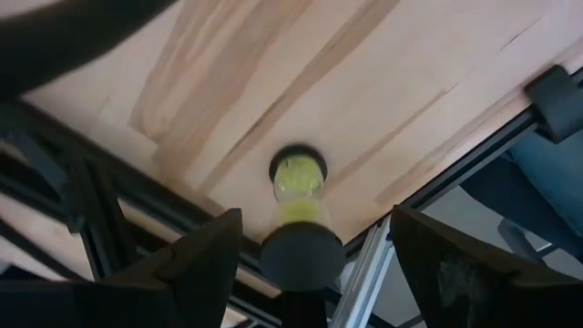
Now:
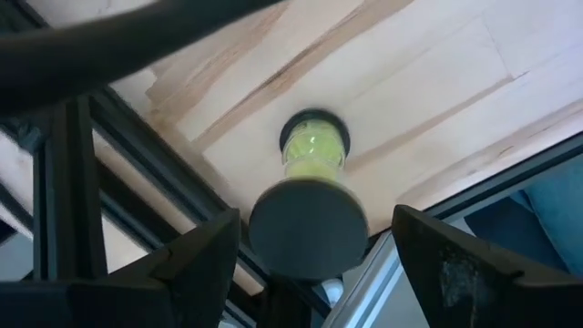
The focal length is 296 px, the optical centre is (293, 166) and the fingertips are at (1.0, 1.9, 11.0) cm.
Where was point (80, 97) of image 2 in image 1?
[103, 177]
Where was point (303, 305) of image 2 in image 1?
[318, 299]
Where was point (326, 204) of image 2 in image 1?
[311, 239]
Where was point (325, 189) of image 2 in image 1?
[310, 227]
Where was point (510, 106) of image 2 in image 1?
[449, 112]
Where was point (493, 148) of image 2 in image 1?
[441, 148]
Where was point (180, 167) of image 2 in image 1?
[191, 210]
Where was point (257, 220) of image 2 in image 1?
[265, 258]
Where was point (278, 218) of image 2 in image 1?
[279, 255]
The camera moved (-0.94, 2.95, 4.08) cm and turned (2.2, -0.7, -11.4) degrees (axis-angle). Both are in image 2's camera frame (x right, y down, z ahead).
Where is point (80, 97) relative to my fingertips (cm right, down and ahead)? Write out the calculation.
Match in image 1: (103, 177)
Lens distortion: small
With the camera's turn undone = (103, 177) rotated by (-2.2, 0.7, 11.4) degrees = (109, 151)
Shift in y = 151 - 97 = 54 px
Pixels from centre = 151 - 166 = -15 px
Depth = (focal length * move down - pixels from centre * move ahead) / shift = (296 * 2.95 - (-15) * 4.08) / 54 = (873.2 - (-61.2)) / 54 = 934.4 / 54 = 17.3 cm
Right of the camera ≈ -12.6 cm
Down from the camera ≈ -4.1 cm
Offset = (right, down, depth) - fingertips = (-12.6, -4.1, 17.3) - (1.0, 1.9, 11.0) = (-13.6, -6.0, 6.3) cm
If I closed now, would that point be between the fingertips? no
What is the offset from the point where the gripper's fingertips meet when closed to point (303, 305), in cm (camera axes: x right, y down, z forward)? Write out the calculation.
Match in image 1: (318, 299)
Lens distortion: small
With the camera's turn undone = (318, 299) rotated by (-2.2, 0.7, 11.4) degrees = (294, 316)
Shift in y = 316 - 305 = 11 px
Pixels from centre = 316 - 166 = 150 px
Depth = (focal length * move down - pixels from centre * move ahead) / shift = (296 * 2.95 - 150 * 4.08) / 11 = (873.2 - 612) / 11 = 261.2 / 11 = 23.7 cm
Right of the camera = (x - centre x) * depth / focal length = (303 - 293) * 23.7 / 296 = 0.8 cm
Down from the camera = (y - centre y) * depth / focal length = (305 - 166) * 23.7 / 296 = 11.1 cm
Offset = (right, down, depth) - fingertips = (0.8, 11.1, 23.7) - (1.0, 1.9, 11.0) = (-0.2, 9.2, 12.7) cm
If I closed now, would that point be between the fingertips? no
